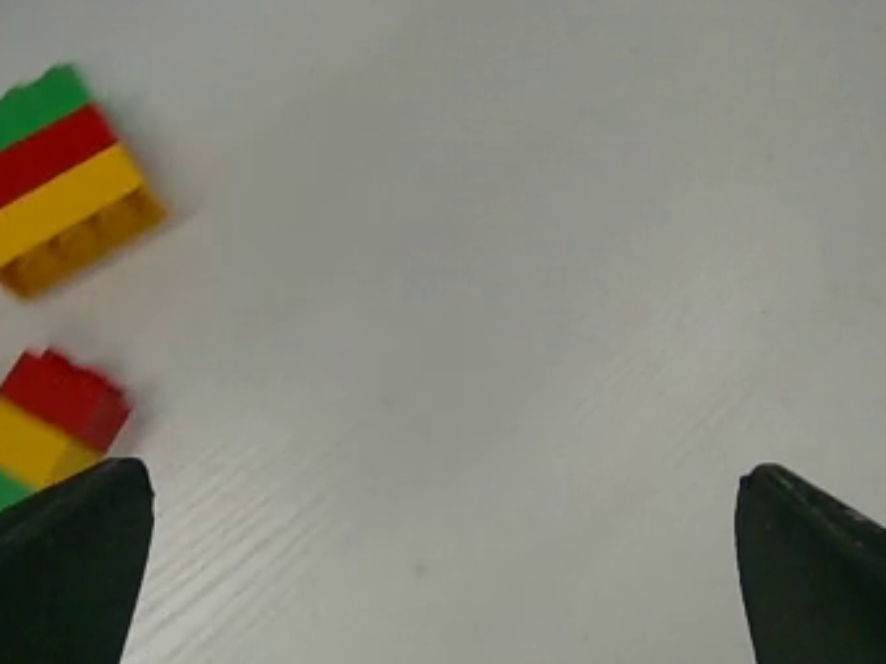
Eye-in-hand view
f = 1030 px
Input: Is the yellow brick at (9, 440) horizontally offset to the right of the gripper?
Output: No
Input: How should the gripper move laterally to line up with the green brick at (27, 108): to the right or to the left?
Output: Left
